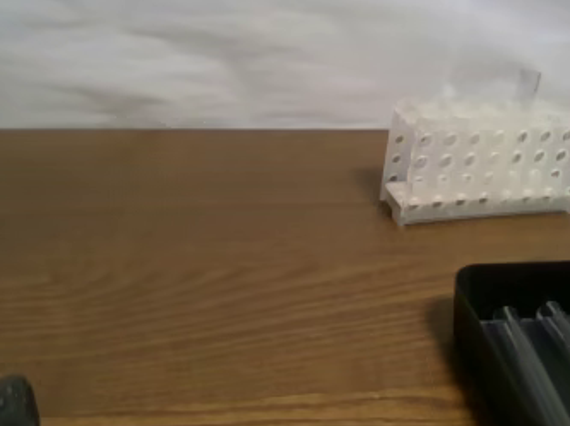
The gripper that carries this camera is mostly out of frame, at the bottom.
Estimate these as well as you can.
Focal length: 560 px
I need to move sideways to line up with the rack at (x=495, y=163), and the move is 15.2 cm to the right.
The distance from the fingertips to the tray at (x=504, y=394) is 23.2 cm.
Measured along the approach axis, the fingertips are short of the rack by 37.2 cm.
